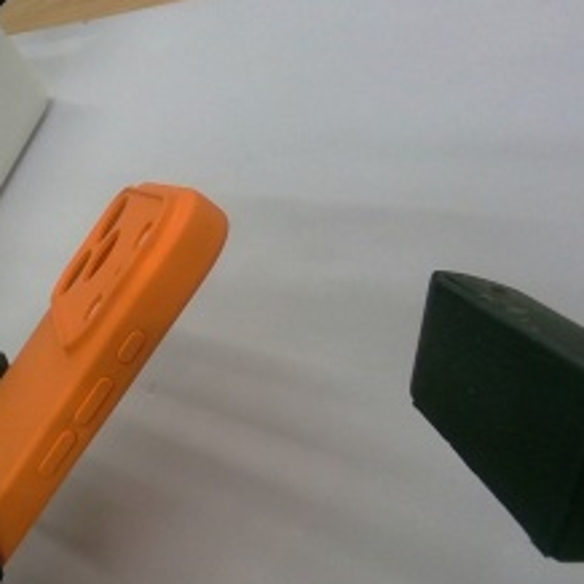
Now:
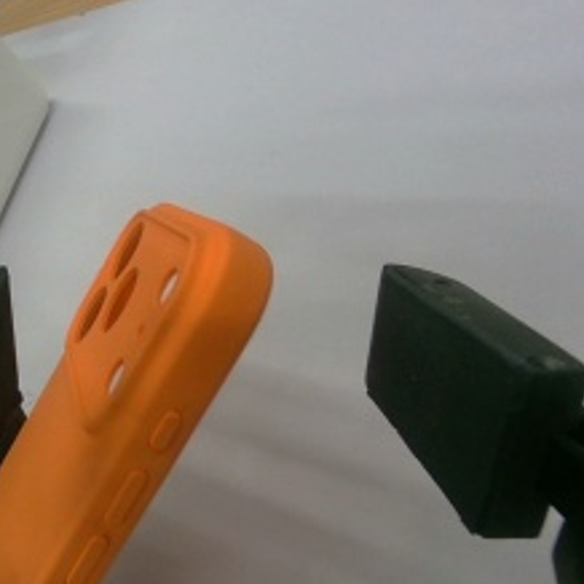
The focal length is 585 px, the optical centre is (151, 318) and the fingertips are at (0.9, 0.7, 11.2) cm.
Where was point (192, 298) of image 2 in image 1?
[161, 241]
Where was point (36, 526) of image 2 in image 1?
[11, 432]
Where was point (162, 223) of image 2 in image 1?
[143, 193]
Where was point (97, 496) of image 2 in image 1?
[69, 398]
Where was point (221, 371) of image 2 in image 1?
[181, 300]
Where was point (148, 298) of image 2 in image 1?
[126, 249]
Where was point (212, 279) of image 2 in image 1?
[180, 228]
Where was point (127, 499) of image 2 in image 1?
[95, 402]
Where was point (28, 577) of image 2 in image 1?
[5, 466]
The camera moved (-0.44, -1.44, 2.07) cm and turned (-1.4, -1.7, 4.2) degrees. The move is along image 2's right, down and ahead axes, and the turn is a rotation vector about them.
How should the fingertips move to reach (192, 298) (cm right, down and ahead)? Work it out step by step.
Same point in image 1: (161, 241)
Lens distortion: small
With the camera's turn undone = (161, 241) rotated by (1.4, 1.7, -4.2) degrees = (172, 225)
Shift in y = 225 - 298 = -73 px
Pixels from centre = 225 - 318 = -93 px
Depth = (focal length * move down - pixels from centre * move ahead) / shift = (585 * (-1.44) - (-93) * 2.07) / (-73) = (-842.4 - (-192.51)) / (-73) = -649.89 / (-73) = 8.9 cm
Right of the camera = (x - centre x) * depth / focal length = (192 - 151) * 8.9 / 585 = 0.6 cm
Down from the camera = (y - centre y) * depth / focal length = (298 - 318) * 8.9 / 585 = -0.3 cm
From the fingertips = (right, down, depth) - fingertips = (0.6, -0.3, 8.9) - (0.9, 0.7, 11.2) = (-0.3, -1.0, -2.3) cm
Between the fingers? maybe
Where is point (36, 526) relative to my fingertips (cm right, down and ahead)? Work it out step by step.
Same point in image 1: (11, 432)
Lens distortion: small
With the camera's turn undone = (11, 432) rotated by (1.4, 1.7, -4.2) degrees = (38, 426)
Shift in y = 426 - 526 = -100 px
Pixels from centre = 426 - 318 = 108 px
Depth = (focal length * move down - pixels from centre * move ahead) / shift = (585 * (-1.44) - 108 * 2.07) / (-100) = (-842.4 - 223.56) / (-100) = -1065.96 / (-100) = 10.7 cm
Right of the camera = (x - centre x) * depth / focal length = (36 - 151) * 10.7 / 585 = -2.1 cm
Down from the camera = (y - centre y) * depth / focal length = (526 - 318) * 10.7 / 585 = 3.8 cm
From the fingertips = (right, down, depth) - fingertips = (-2.1, 3.8, 10.7) - (0.9, 0.7, 11.2) = (-3.0, 3.1, -0.5) cm
Between the fingers? no
